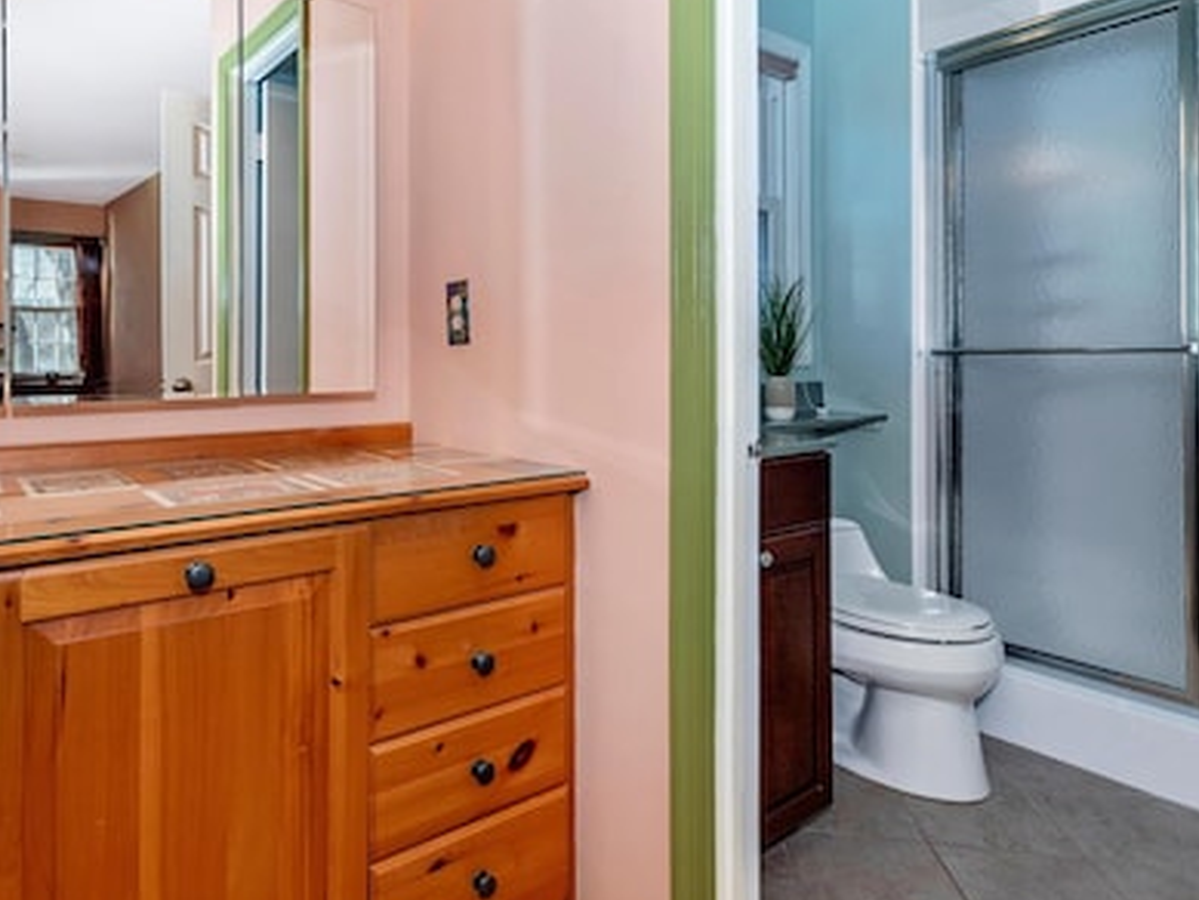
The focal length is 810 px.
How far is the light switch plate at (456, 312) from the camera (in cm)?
168.7
